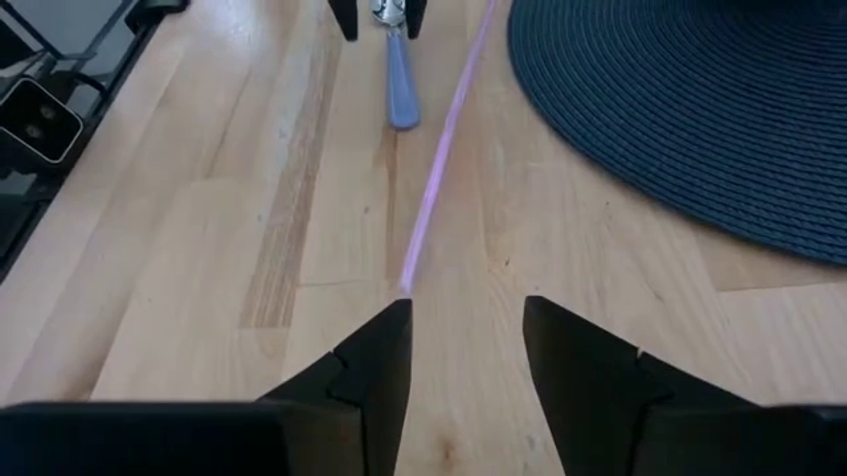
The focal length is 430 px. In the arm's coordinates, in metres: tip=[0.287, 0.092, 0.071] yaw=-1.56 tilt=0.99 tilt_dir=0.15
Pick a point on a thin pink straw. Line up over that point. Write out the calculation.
Thin pink straw: pixel (433, 184)
Where the gripper would land: (489, 395)
Offset right in the picture: about -0.021 m
Offset up in the picture: about 0.112 m
Picture right, in the arm's axes = (cos(yaw), sin(yaw)) = (cos(-1.56), sin(-1.56)) = (0.011, -1.000)
Picture up, in the arm's axes = (-sin(yaw), cos(yaw)) = (1.000, 0.011)
Move = offset right * picture right + offset up * picture up = -0.021 * (0.011, -1.000) + 0.112 * (1.000, 0.011) = (0.112, 0.022) m
New position = tip + move = (0.287, 0.092) + (0.112, 0.022) = (0.399, 0.114) m
Length of the move = sqrt(0.112^2 + 0.022^2) = 0.114 m
Lined up to begin with (within 0.02 m)? 0.114 >= 0.02, so no
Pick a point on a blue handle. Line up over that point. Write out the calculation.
Blue handle: pixel (404, 111)
Where the gripper would land: (489, 395)
Offset right in the picture: about -0.038 m
Offset up in the picture: about 0.172 m
Picture right, in the arm's axes = (cos(yaw), sin(yaw)) = (cos(-1.56), sin(-1.56)) = (0.011, -1.000)
Picture up, in the arm's axes = (-sin(yaw), cos(yaw)) = (1.000, 0.011)
Move = offset right * picture right + offset up * picture up = -0.038 * (0.011, -1.000) + 0.172 * (1.000, 0.011) = (0.172, 0.040) m
New position = tip + move = (0.287, 0.092) + (0.172, 0.040) = (0.459, 0.132) m
Length of the move = sqrt(0.172^2 + 0.040^2) = 0.177 m
Lined up to begin with (within 0.02 m)? 0.177 >= 0.02, so no
